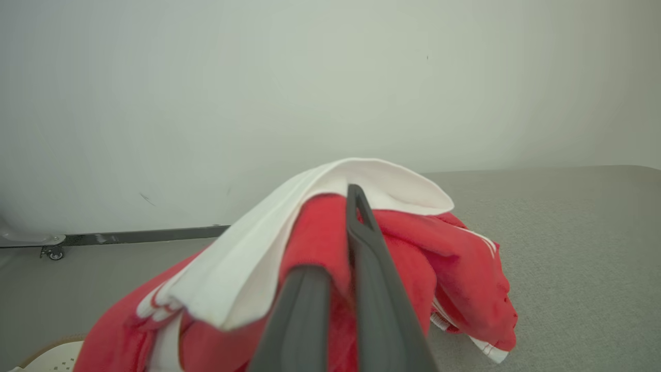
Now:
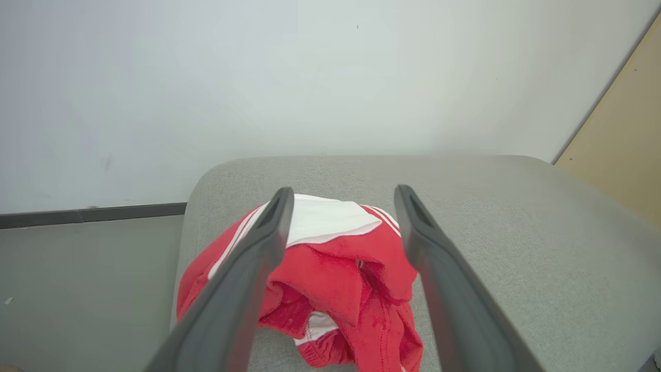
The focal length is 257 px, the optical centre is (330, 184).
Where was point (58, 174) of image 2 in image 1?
[192, 201]
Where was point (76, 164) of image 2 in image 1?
[205, 193]
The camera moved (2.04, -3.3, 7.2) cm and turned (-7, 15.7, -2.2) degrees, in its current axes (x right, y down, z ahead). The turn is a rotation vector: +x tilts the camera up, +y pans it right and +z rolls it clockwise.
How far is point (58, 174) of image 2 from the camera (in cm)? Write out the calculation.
In image 1: (192, 201)
Lens distortion: too large to triangulate
Depth by eye ≈ 61.9 cm
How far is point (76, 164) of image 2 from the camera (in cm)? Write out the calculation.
In image 1: (205, 193)
Lens distortion: too large to triangulate
Depth by eye ≈ 61.7 cm
